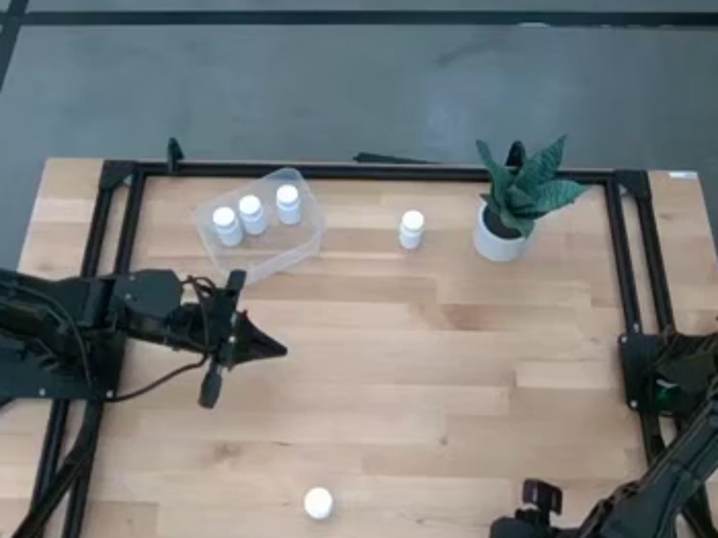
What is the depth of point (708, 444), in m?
0.64
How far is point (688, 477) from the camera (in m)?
0.65
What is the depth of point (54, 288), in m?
0.79
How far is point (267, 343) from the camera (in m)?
0.87
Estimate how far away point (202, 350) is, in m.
0.84
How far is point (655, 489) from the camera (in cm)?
65.9
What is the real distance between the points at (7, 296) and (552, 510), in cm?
71.8
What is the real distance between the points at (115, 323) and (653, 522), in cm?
63.1
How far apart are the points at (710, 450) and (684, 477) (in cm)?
3.7
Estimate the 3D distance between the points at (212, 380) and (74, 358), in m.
0.24
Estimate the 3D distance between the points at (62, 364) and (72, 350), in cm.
2.6
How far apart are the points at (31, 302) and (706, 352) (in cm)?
81.0
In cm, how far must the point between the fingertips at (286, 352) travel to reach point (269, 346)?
2.4
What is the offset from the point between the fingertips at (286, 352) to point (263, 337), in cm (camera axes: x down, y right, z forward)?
-2.1, -2.8, -1.4
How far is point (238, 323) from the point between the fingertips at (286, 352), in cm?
7.5
